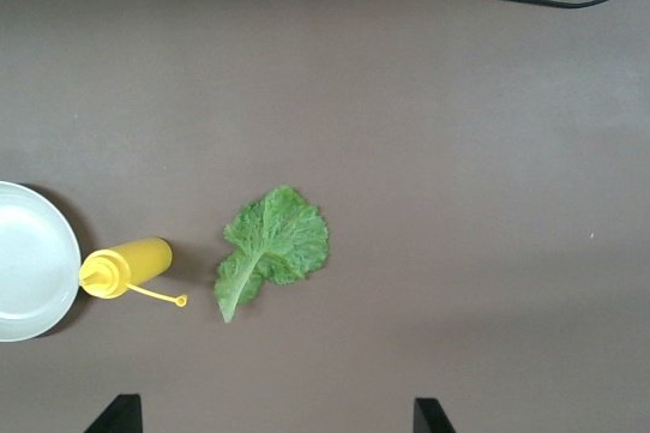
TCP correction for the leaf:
2.6cm left, then 2.0cm up
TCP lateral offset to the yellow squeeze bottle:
17.1cm left
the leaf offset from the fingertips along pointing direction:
40.0cm
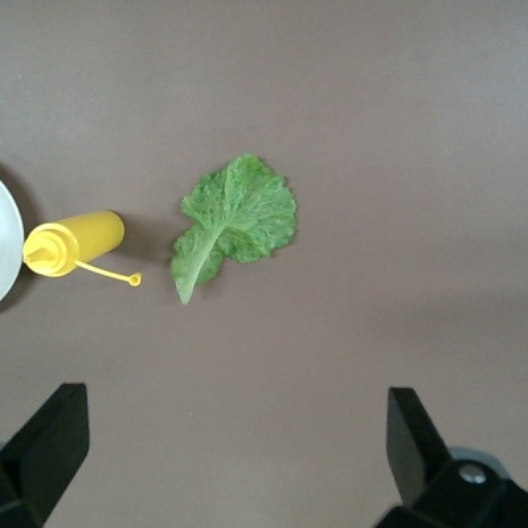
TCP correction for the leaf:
2.3cm left, then 2.0cm up
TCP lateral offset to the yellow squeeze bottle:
17.1cm left
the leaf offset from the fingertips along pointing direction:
40.1cm
